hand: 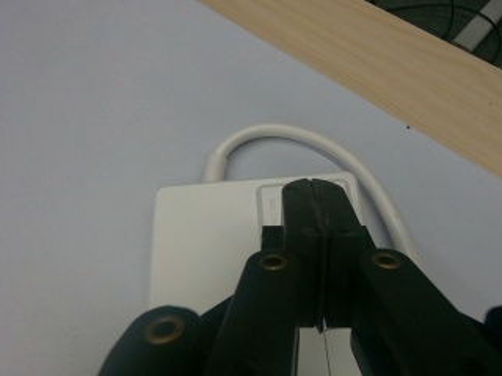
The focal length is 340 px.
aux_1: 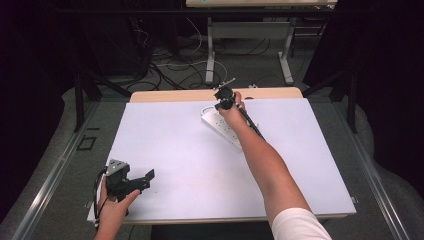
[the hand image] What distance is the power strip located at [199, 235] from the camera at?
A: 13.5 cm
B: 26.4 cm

A

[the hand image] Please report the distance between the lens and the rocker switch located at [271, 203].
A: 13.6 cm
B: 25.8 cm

A

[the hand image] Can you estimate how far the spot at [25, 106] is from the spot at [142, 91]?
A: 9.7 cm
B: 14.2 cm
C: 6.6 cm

C

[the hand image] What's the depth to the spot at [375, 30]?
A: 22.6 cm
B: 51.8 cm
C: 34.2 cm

A

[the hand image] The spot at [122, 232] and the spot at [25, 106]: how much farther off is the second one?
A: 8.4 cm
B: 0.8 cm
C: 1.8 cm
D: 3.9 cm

D

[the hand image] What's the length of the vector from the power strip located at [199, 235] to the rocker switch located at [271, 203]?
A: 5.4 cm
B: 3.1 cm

B

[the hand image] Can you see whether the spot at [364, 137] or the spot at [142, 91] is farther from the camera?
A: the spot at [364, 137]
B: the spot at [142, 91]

B

